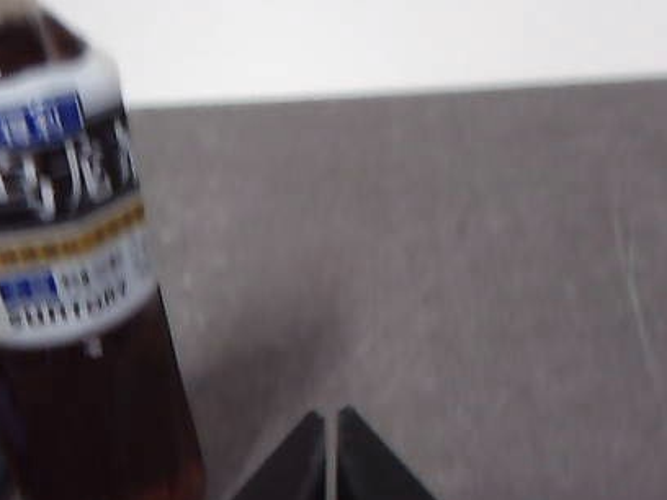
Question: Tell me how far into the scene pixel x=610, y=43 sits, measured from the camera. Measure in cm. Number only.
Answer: 69.0

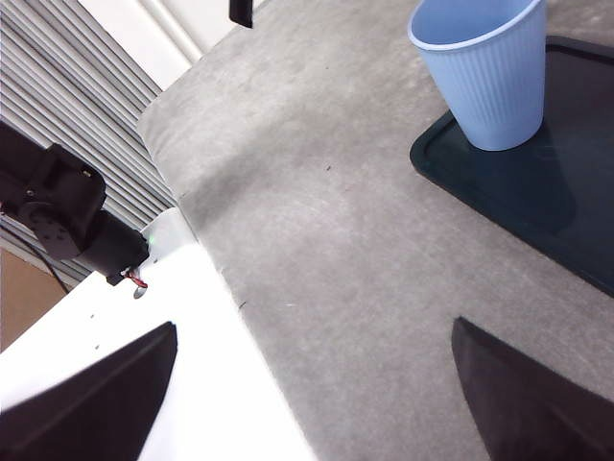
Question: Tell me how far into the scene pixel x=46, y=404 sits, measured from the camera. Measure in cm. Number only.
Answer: 7.9

